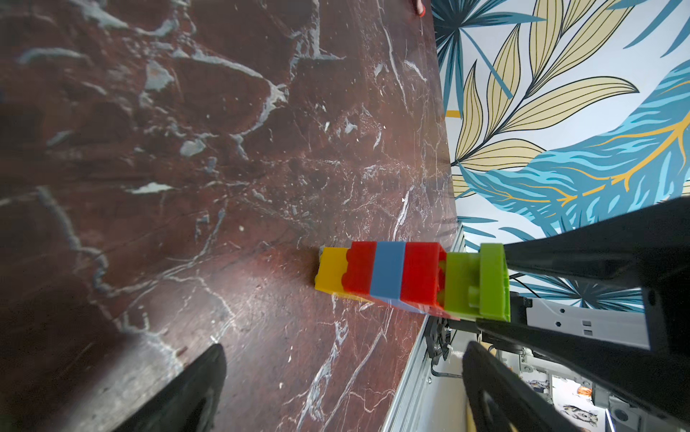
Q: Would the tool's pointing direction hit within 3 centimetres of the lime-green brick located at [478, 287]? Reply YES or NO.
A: NO
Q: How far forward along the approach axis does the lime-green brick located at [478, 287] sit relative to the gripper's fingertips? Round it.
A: 3 centimetres
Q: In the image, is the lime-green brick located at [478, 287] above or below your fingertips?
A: above
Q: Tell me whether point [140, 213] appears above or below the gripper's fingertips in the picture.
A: above
